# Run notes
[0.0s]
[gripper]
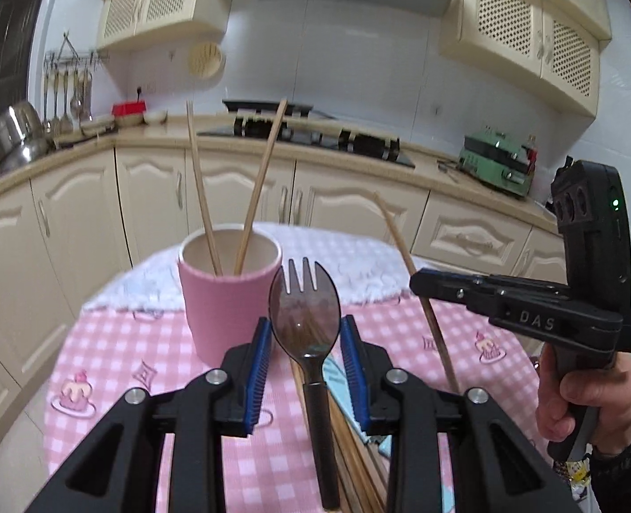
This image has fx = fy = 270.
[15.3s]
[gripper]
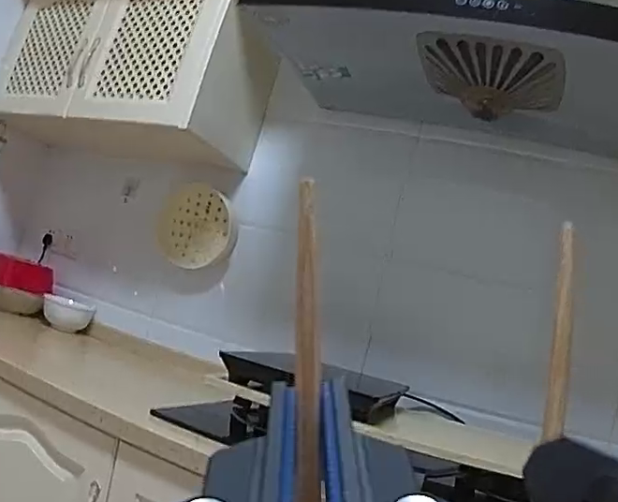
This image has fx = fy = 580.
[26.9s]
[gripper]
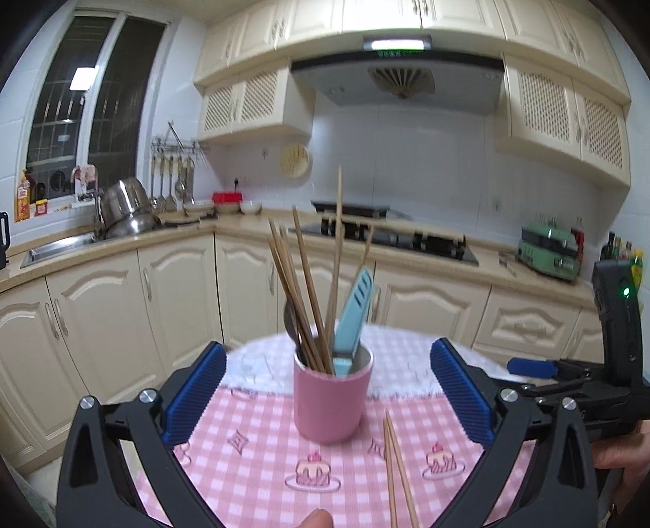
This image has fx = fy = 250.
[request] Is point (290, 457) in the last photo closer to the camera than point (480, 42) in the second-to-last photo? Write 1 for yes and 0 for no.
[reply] 1
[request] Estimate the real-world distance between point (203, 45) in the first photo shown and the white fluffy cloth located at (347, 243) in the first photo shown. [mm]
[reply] About 1432 millimeters
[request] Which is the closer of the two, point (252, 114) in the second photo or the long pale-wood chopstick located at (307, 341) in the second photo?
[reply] The long pale-wood chopstick located at (307, 341) in the second photo
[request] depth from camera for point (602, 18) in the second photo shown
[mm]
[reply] About 776 millimeters
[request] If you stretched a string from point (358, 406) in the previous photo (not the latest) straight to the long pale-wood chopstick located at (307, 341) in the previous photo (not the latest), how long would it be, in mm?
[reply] About 771 millimeters
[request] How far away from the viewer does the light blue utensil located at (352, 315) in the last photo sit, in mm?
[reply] About 273 millimeters
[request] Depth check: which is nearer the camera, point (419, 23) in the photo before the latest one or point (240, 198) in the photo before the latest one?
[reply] Point (419, 23) in the photo before the latest one
